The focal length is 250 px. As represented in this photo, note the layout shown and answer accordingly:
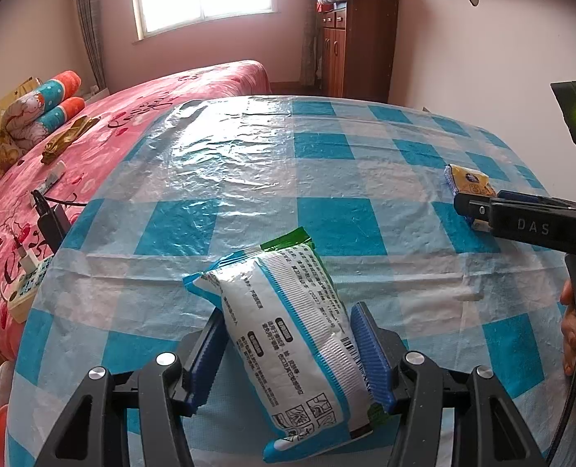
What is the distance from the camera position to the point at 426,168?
0.224 meters

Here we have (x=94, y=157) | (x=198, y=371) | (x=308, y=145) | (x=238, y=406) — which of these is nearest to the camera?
(x=198, y=371)

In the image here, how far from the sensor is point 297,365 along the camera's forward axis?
0.270 ft

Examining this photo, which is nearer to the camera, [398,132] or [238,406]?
[238,406]

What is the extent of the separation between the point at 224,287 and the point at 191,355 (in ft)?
0.111

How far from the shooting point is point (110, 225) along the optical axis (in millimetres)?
169

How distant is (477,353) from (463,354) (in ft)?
0.036

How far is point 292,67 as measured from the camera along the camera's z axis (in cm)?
212.0

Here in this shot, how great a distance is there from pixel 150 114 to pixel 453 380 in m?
0.887

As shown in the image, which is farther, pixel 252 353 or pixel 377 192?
pixel 377 192

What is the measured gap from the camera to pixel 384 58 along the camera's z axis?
1171 mm

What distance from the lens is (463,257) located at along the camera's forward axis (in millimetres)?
149

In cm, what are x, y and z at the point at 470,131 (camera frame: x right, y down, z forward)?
(30.5, -17.7, 31.8)

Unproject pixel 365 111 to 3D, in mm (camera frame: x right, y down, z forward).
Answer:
(110, -177, 320)

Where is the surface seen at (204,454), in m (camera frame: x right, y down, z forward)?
(-0.039, 0.099, 0.076)

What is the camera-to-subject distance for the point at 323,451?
0.229ft

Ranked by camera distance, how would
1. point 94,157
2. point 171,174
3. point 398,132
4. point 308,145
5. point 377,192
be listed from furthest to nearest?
point 94,157 > point 398,132 > point 308,145 > point 171,174 > point 377,192

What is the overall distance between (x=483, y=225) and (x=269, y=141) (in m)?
0.221

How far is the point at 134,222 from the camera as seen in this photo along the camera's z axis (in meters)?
0.173

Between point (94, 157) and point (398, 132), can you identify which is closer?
point (398, 132)

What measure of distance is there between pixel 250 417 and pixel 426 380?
0.255 ft

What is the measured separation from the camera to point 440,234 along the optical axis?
0.164 metres

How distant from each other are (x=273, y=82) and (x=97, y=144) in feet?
6.923
